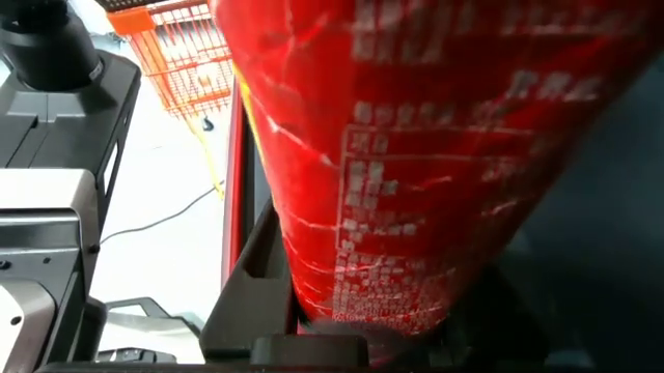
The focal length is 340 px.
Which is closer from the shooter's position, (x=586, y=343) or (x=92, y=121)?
(x=586, y=343)

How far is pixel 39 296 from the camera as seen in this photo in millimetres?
286

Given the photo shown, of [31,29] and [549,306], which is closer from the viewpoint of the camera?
[549,306]

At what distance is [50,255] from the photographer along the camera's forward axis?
313 millimetres

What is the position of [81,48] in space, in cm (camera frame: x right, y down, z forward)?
(-27.8, -15.5, 37.6)

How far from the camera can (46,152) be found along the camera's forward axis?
0.35 meters

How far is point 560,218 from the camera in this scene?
0.18 meters

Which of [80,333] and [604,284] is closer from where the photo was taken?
[604,284]

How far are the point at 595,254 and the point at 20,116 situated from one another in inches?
20.72

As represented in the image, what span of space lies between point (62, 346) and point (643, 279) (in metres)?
0.41

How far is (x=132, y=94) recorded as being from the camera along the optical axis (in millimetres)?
436

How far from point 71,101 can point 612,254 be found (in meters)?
0.51

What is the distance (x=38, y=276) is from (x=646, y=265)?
0.44 metres

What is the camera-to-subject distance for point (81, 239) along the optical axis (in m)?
0.32

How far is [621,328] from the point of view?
0.15 m

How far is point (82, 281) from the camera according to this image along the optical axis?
319 millimetres

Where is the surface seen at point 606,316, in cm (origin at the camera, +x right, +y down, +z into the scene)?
(12.7, 6.0, 15.5)
